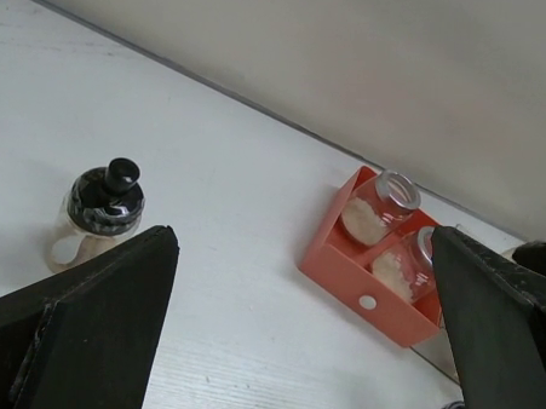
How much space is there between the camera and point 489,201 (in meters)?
0.91

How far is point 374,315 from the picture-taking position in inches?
23.38

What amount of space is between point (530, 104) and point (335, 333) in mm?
489

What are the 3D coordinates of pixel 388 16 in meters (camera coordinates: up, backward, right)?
(0.260, -0.630, 0.159)

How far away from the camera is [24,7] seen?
0.62 metres

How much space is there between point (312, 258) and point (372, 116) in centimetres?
30.3

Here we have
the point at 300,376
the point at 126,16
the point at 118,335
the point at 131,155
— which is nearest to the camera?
the point at 118,335

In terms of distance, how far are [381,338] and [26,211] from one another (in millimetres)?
430

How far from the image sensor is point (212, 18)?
65.7 centimetres

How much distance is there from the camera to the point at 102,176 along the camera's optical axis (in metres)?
0.40

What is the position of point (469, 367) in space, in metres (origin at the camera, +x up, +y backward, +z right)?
(-0.040, -0.114, 0.048)

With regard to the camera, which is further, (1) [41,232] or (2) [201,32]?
(2) [201,32]

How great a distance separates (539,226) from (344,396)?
2.186 ft

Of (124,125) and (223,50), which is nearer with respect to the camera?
(124,125)

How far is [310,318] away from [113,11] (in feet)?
1.60

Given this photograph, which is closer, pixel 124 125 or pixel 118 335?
pixel 118 335

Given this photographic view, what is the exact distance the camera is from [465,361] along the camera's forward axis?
0.383 feet

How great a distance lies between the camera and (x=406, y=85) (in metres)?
0.71

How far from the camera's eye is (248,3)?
2.083 ft

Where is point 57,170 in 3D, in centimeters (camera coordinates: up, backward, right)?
(3.7, -51.7, -22.4)

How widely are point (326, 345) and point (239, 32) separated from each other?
0.44 m

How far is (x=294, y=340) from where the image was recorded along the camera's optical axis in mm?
540

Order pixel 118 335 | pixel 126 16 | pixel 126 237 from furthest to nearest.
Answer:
pixel 126 16 → pixel 126 237 → pixel 118 335
